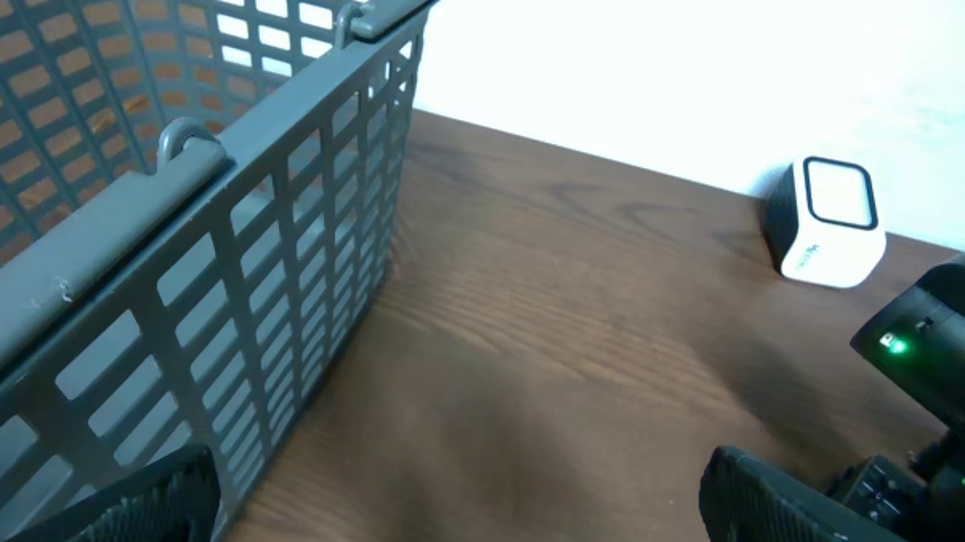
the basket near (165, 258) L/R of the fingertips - left
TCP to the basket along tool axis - 5.1 centimetres
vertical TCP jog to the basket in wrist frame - up 2.1 centimetres
